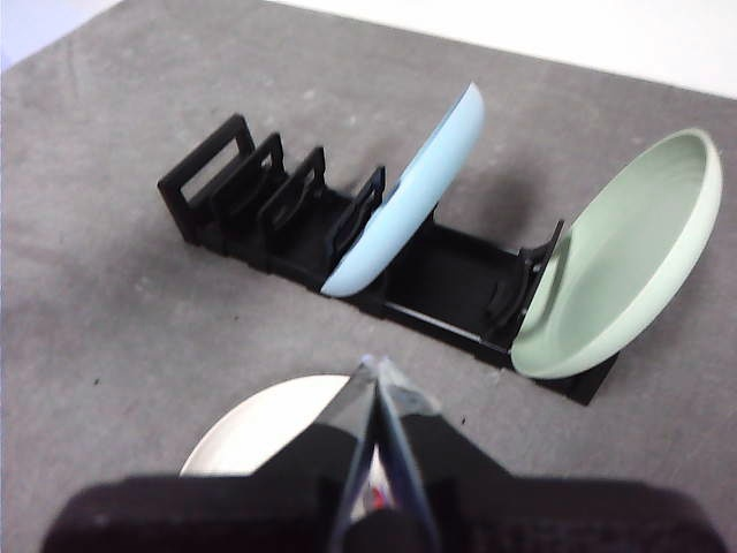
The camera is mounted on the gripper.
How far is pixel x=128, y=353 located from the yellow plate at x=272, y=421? 15.2 centimetres
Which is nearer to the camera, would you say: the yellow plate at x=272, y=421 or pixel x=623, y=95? the yellow plate at x=272, y=421
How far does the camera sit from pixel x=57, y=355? 44.6 centimetres
